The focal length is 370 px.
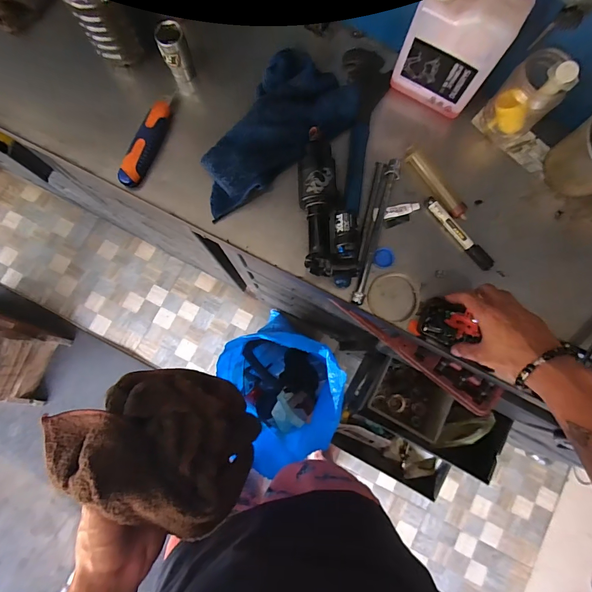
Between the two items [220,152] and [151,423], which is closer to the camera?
[151,423]

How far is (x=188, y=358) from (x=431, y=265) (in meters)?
1.109

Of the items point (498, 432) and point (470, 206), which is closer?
point (470, 206)

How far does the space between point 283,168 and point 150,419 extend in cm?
39.2

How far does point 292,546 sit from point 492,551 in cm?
132.1

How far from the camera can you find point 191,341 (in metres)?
1.450

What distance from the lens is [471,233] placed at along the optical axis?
23.12 inches

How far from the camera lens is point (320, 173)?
1.738 ft

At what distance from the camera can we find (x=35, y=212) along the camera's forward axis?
1.547 m

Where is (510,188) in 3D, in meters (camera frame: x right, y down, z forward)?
(0.340, -0.170, 0.589)

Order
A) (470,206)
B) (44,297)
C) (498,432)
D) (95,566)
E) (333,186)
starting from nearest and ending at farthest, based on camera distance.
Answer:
(95,566)
(333,186)
(470,206)
(498,432)
(44,297)

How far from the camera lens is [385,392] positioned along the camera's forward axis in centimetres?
91.9

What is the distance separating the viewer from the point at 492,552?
4.365 ft

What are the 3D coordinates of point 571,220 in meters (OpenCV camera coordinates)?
(0.429, -0.118, 0.579)

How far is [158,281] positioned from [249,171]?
1050 mm

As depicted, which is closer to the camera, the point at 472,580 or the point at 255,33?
the point at 255,33

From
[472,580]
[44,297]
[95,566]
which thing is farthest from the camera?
[44,297]

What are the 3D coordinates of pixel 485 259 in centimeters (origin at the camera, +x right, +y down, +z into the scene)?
(28.7, -5.4, 56.2)

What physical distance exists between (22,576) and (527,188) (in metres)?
1.888

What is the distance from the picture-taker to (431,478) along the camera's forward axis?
3.310ft

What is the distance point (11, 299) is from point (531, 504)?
7.179ft

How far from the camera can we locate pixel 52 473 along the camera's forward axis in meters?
0.370

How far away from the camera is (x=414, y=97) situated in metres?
0.591
